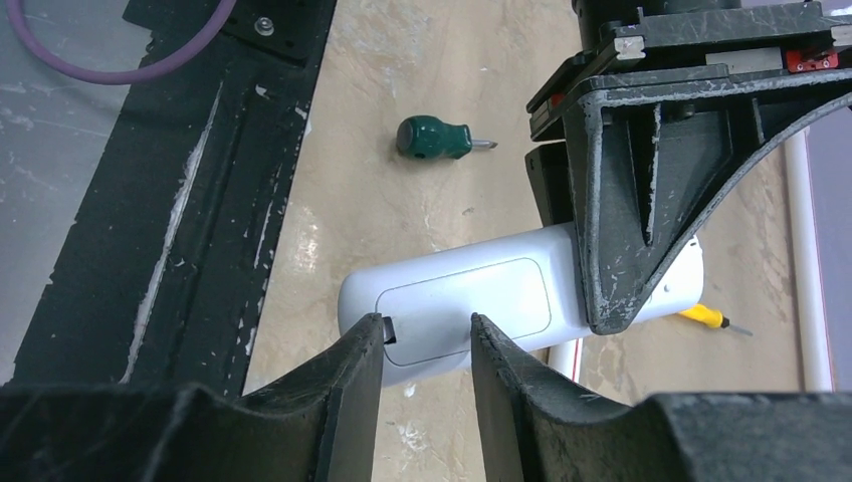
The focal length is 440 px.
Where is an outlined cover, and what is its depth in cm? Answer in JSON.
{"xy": [464, 304], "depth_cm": 15.3}
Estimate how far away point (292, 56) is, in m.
0.33
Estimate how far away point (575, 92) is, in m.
0.14
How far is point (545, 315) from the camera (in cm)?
15.7
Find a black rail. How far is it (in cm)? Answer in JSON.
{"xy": [151, 231], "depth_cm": 25.9}
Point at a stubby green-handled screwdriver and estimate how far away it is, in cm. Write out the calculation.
Location: (434, 138)
Opposite edges: (446, 123), (446, 158)
Apparent size = 158 − 123 = 35 px
Real size ≈ 2.7 cm
Depth = focal length × real size / apparent size = 440 × 2.7 / 35 = 33.9 cm
